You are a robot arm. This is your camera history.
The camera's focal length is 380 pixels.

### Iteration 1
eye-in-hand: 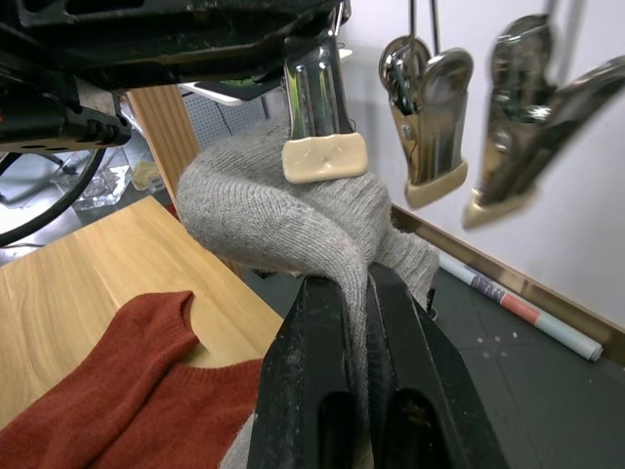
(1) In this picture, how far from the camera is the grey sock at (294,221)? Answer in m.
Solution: 0.087 m

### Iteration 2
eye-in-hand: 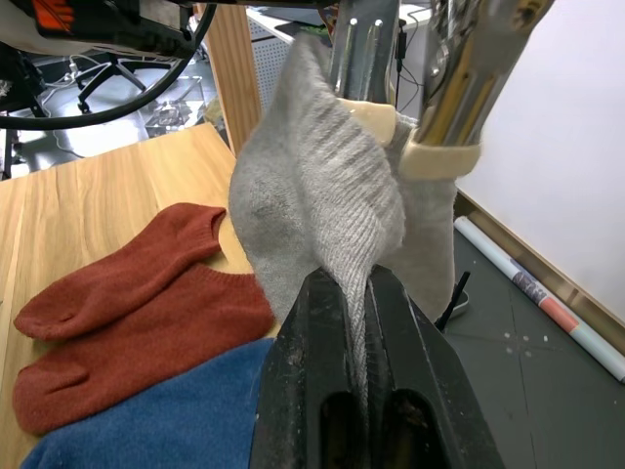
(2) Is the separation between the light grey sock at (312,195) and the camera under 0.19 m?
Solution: Yes
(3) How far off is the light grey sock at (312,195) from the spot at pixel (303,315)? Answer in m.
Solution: 0.031 m
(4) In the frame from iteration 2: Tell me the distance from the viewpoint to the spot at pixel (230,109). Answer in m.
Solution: 0.458 m

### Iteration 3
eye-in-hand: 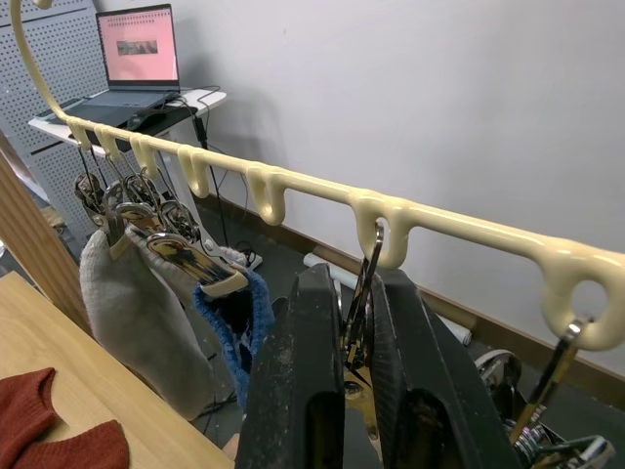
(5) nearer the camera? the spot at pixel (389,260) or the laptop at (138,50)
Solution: The spot at pixel (389,260)
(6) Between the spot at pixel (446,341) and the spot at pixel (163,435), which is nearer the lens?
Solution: The spot at pixel (446,341)
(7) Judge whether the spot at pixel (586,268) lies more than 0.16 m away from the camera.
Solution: No

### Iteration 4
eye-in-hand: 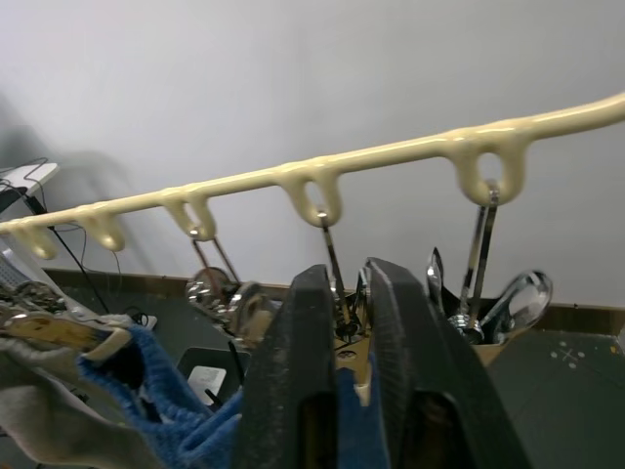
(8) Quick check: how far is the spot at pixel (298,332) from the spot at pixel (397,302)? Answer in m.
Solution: 0.021 m
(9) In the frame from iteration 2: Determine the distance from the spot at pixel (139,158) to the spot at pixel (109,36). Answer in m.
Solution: 0.424 m
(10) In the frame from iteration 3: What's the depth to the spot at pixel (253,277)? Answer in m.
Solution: 0.164 m
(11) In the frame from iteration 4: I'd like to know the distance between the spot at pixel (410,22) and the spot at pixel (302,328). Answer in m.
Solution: 0.719 m
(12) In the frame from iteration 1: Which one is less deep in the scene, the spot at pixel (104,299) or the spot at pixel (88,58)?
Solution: The spot at pixel (88,58)
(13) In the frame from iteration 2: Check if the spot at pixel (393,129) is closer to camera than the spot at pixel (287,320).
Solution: No
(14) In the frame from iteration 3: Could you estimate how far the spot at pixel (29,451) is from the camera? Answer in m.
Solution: 0.308 m
